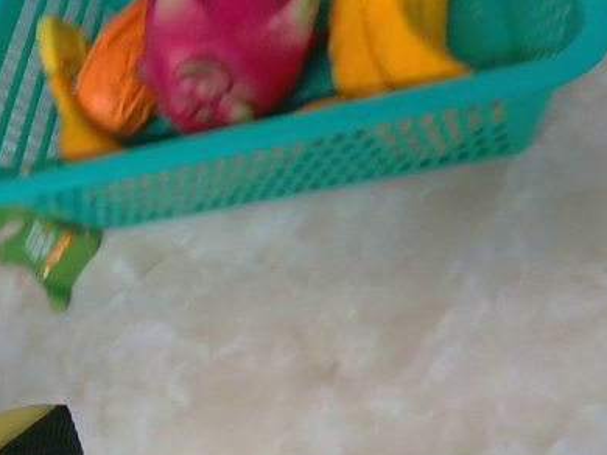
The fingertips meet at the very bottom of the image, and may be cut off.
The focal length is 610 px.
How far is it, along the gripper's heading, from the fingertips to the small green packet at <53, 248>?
26.5 centimetres
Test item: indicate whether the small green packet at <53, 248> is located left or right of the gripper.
left
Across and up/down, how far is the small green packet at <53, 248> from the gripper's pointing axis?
19.9 centimetres left, 11.9 centimetres down
